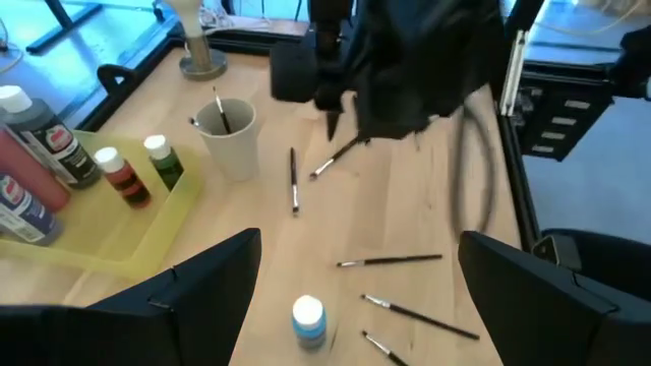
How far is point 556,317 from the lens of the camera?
6.7 centimetres

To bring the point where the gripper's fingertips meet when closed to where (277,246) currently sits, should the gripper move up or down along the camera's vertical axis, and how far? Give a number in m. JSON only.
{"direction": "down", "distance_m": 0.063}

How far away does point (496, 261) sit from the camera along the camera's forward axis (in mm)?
86

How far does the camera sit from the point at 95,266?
1.277ft

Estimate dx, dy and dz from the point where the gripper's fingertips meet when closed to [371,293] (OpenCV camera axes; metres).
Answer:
(0.044, 0.114, 0.299)

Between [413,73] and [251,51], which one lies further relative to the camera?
[251,51]

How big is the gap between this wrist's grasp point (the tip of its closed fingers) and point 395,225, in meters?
0.37

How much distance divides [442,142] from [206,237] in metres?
0.41

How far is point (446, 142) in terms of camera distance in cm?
57.5

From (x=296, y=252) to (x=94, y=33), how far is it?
301.0 cm

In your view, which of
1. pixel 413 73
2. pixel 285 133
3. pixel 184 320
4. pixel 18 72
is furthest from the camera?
pixel 18 72

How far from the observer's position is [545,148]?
77.6 cm

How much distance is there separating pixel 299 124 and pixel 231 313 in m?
0.54

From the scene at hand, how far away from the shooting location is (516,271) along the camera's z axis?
0.257 ft

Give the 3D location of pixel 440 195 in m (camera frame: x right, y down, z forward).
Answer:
(0.172, 0.014, 0.503)

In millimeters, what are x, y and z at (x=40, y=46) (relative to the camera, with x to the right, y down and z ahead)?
(-2094, -1017, 2367)

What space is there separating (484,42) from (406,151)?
377 millimetres

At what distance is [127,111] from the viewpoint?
62.2 centimetres

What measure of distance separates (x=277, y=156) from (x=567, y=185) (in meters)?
1.72

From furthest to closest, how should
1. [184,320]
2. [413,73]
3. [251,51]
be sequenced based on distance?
1. [251,51]
2. [413,73]
3. [184,320]

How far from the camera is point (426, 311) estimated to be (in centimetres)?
39.5

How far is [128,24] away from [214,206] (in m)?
2.88

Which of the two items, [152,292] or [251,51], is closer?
[152,292]

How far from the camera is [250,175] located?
1.693 ft

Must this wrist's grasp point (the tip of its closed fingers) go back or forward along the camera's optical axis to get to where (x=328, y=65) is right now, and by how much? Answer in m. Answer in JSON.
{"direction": "forward", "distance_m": 0.196}

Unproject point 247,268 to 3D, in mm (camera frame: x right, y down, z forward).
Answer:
(-23, 24, 94)

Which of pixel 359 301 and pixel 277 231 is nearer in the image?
pixel 359 301
